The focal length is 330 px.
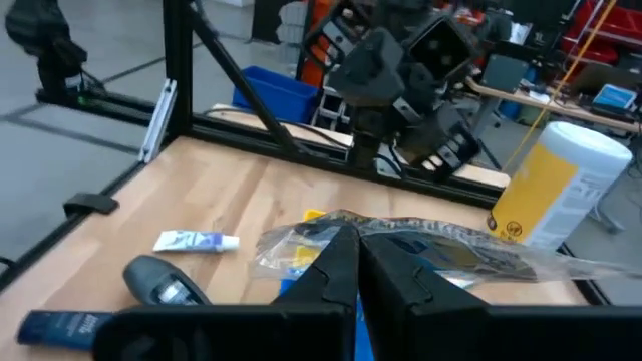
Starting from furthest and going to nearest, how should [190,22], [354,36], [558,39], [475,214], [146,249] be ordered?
[558,39] > [475,214] > [190,22] > [146,249] > [354,36]

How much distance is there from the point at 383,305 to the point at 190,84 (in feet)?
2.010

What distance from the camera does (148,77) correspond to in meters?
3.038

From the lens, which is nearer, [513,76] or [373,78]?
[373,78]

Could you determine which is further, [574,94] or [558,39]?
[558,39]

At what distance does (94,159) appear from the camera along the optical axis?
188.7cm

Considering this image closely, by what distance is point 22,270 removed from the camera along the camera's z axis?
0.341 metres

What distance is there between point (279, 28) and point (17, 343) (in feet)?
8.687

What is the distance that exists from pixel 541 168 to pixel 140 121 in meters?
0.694

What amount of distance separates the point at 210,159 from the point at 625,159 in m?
0.623

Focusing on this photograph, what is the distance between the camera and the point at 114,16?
412.3 cm

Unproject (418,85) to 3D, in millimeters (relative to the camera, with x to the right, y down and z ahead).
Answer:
(84, -85, 282)

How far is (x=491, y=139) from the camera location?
138.72 inches

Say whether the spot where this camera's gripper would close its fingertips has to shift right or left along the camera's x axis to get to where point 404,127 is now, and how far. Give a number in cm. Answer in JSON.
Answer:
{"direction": "right", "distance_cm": 6.2}

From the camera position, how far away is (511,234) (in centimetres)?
50.8

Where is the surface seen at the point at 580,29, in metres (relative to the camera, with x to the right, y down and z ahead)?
(3.226, -1.919, 4.017)

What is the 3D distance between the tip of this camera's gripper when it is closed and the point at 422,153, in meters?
0.185

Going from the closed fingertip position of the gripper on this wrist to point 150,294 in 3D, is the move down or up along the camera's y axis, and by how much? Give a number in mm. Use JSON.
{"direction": "down", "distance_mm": 90}

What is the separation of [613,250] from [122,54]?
4.480 metres

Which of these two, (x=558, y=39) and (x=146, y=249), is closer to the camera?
(x=146, y=249)

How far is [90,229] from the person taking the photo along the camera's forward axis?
0.403 metres

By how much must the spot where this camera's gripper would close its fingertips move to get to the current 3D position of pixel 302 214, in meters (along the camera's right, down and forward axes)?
(-0.043, 0.031, 0.406)

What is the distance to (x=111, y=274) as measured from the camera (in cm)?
35.9

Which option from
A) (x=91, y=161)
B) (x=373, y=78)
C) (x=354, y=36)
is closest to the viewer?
(x=373, y=78)

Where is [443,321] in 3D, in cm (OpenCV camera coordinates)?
(1.7, 1.9, 4.5)

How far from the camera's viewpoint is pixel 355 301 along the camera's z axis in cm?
6.1

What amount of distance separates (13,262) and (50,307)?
0.081 meters
